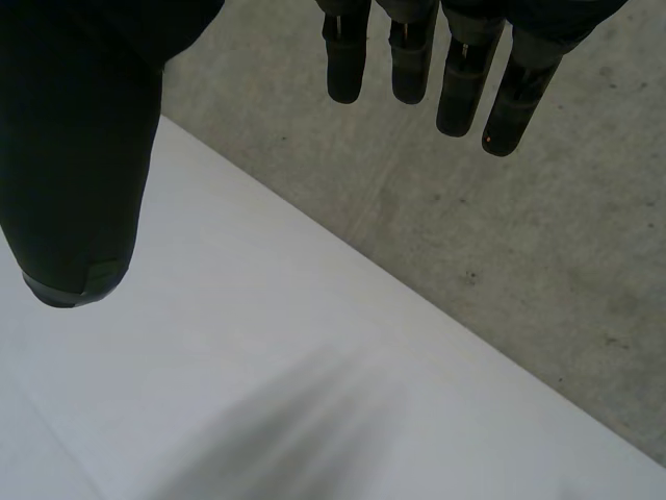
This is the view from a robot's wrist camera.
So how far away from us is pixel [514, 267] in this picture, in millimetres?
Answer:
612 millimetres
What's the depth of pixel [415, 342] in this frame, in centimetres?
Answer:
52.6 centimetres
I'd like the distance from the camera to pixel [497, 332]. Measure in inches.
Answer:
25.0 inches
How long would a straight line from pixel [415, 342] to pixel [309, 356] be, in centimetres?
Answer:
18.7 centimetres
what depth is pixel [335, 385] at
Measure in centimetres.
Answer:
37.4 centimetres
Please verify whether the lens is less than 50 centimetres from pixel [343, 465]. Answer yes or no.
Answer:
yes
